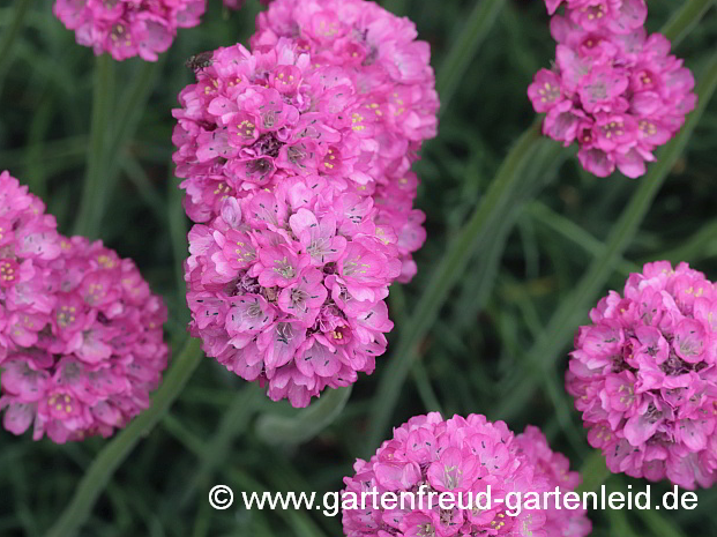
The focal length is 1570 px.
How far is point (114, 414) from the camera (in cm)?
16.5
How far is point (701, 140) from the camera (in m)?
0.239
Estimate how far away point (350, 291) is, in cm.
14.0
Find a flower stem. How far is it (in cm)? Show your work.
Pixel: (452, 274)
Edge pixels: (366, 449), (537, 124)
Size in the image = √((537 − 366)² + (449 − 124)²) = 367 px
Real size ≈ 4.2 cm
Distance from the camera = focal length × real size / size in the image = 1570 × 4.2 / 367 = 18.0 cm
